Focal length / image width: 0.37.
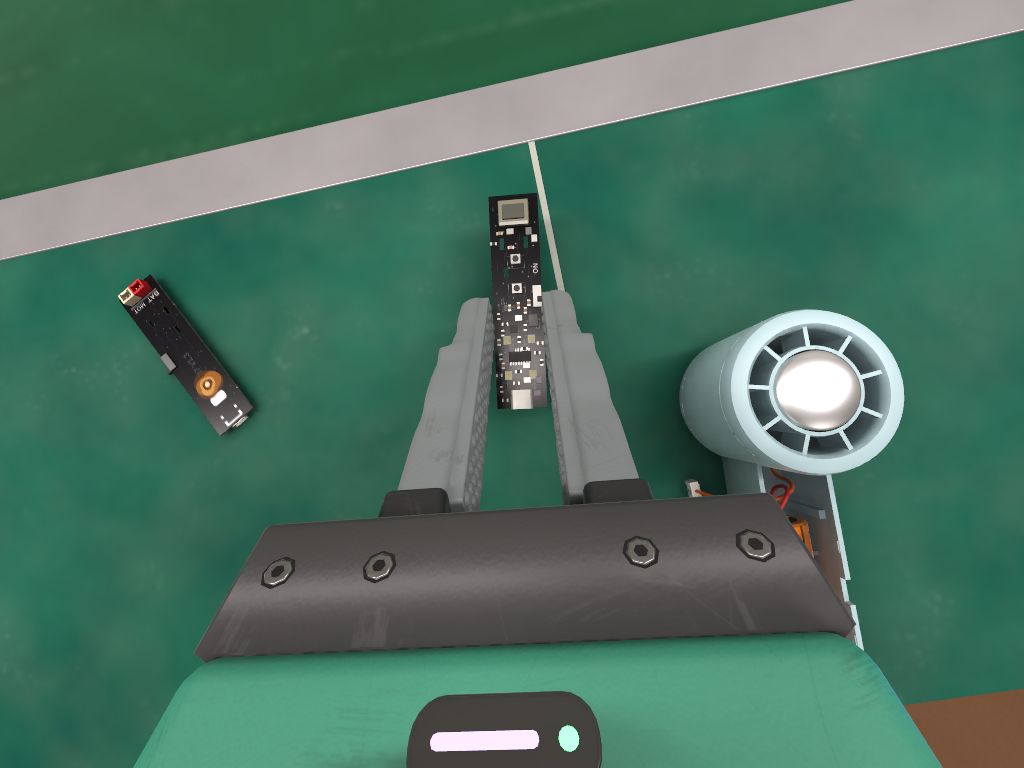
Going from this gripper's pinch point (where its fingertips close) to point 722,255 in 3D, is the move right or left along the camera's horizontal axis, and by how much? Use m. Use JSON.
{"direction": "right", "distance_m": 0.096}

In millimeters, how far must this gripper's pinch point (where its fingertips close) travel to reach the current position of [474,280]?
43

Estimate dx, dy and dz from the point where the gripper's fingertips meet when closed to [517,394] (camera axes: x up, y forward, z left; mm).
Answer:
(-33, -2, 0)

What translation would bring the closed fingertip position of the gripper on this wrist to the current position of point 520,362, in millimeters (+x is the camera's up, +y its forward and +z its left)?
(-20, 2, -1)

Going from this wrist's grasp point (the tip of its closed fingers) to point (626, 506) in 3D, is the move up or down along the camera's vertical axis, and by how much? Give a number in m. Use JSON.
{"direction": "down", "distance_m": 0.047}

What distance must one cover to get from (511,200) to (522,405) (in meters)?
0.084

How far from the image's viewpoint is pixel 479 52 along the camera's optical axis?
212mm

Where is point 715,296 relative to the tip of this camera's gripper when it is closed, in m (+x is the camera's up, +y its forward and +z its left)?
(0.012, 0.022, -0.092)

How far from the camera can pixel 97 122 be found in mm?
226

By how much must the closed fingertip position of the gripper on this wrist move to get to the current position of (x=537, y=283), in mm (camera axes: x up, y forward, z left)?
(13, 2, -8)

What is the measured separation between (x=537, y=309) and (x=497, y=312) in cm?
1.7

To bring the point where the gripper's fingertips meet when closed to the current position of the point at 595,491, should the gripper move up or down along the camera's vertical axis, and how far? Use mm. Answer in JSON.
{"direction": "down", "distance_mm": 49}

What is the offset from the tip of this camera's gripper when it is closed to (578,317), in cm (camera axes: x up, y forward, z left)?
(0.3, 2.6, -2.9)

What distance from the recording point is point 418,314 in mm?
197

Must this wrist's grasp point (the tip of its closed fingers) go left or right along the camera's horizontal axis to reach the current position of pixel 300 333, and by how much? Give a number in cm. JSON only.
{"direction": "left", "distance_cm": 10.7}

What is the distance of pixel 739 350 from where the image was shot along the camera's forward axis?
13.4cm

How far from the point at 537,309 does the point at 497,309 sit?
17 millimetres

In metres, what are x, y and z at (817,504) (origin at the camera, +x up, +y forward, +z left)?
(-0.046, 0.154, -0.116)

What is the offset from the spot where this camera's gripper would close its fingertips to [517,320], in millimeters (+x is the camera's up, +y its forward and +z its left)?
(-3, 1, 0)

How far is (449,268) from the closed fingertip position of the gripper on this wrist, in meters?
0.054
